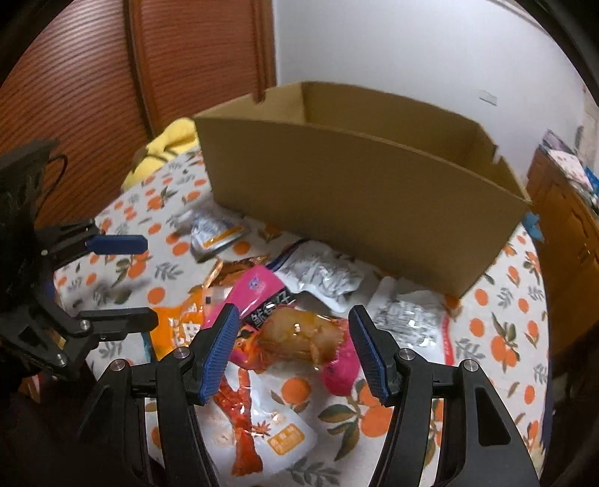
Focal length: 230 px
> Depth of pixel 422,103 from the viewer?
about 25.2 cm
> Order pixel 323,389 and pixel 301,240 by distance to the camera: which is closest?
pixel 323,389
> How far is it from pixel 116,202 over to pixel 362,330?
about 42.7 cm
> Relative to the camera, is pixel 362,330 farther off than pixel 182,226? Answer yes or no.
no
